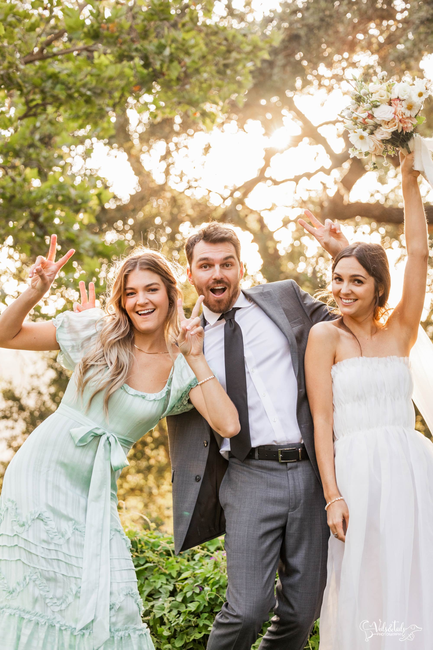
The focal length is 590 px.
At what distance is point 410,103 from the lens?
9.55ft

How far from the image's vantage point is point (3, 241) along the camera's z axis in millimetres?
5453

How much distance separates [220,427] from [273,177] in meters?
7.22

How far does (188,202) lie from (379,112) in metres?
7.08

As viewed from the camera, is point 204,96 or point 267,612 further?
point 204,96

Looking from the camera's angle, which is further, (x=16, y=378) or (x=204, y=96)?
(x=16, y=378)

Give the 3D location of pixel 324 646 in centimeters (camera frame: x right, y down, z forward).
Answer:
(52, 154, 282)

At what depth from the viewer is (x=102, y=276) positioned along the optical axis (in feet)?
27.9

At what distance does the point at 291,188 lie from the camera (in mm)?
9570

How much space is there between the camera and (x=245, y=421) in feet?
10.1

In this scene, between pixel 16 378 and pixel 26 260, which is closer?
pixel 26 260

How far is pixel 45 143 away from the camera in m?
6.98

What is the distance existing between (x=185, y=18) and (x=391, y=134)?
127 inches

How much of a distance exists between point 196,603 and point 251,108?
24.7 feet

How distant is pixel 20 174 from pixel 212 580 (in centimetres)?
354

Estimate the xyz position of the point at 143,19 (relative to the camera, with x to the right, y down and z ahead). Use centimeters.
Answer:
(-60, -253, 487)

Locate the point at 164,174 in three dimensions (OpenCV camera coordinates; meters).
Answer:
(-0.88, -2.53, 9.91)

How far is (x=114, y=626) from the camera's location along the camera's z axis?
2.49 metres

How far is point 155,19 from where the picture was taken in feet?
16.0

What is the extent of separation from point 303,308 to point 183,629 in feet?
7.19

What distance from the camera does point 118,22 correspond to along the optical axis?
15.6 feet

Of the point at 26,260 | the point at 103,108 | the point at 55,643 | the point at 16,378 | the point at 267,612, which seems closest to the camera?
the point at 55,643

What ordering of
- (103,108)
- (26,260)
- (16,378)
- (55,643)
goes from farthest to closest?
(16,378) → (26,260) → (103,108) → (55,643)
